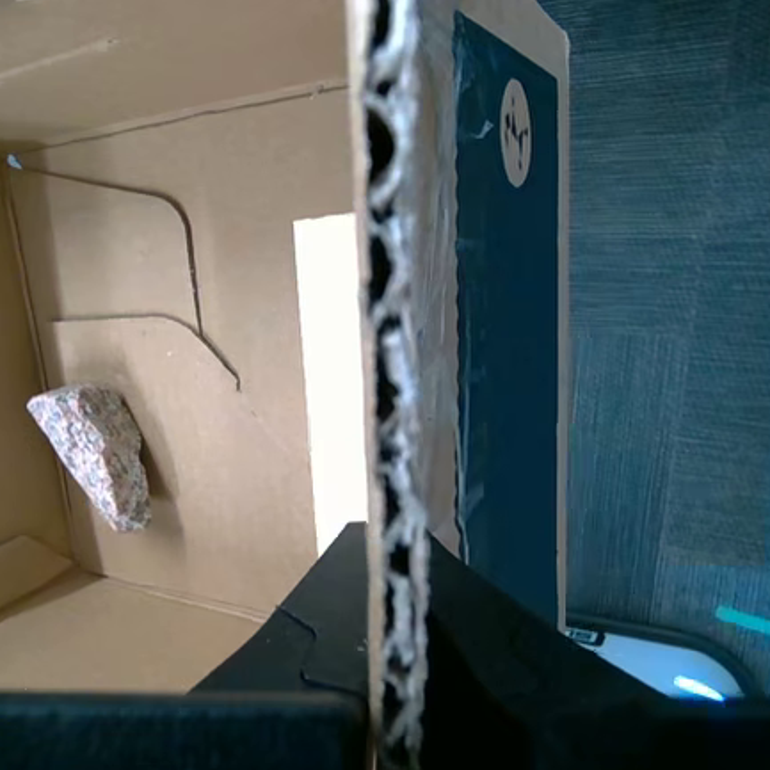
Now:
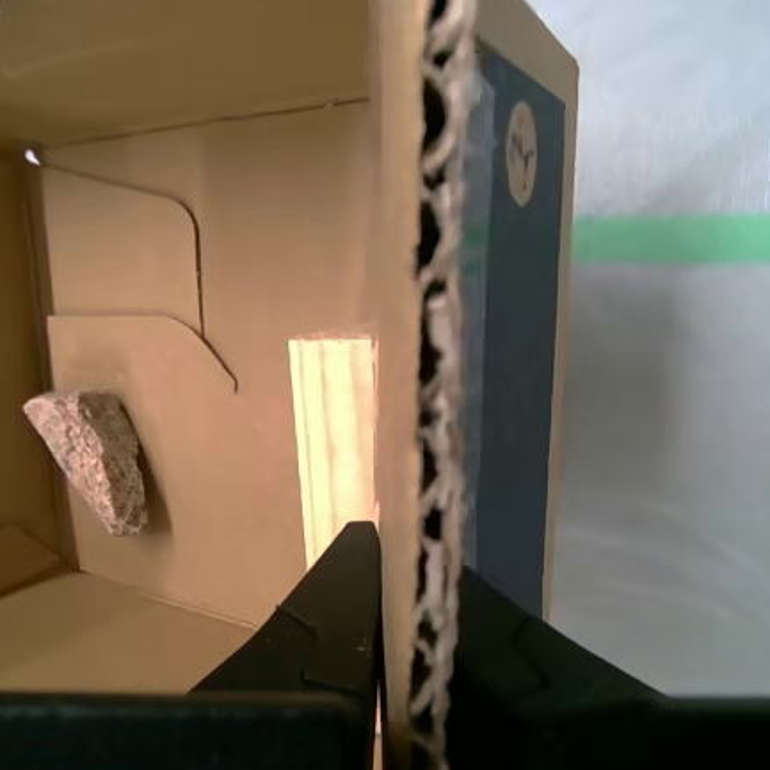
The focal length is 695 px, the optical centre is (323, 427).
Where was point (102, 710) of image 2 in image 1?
on the gripper
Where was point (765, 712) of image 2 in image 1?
on the gripper
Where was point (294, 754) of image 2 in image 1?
on the gripper
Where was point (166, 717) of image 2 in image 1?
on the gripper
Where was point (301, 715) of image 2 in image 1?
on the gripper
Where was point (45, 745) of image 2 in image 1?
on the gripper
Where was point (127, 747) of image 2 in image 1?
on the gripper
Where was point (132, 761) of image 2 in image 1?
on the gripper
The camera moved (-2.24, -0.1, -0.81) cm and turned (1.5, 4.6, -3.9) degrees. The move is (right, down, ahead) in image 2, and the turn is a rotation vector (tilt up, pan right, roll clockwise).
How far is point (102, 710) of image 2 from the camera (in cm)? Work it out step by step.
In image 1: it moves with the camera, so can't triangulate
Depth by eye ~ 3.5 cm
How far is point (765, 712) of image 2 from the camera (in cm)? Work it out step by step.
In image 1: it moves with the camera, so can't triangulate
Depth by eye ~ 3.5 cm
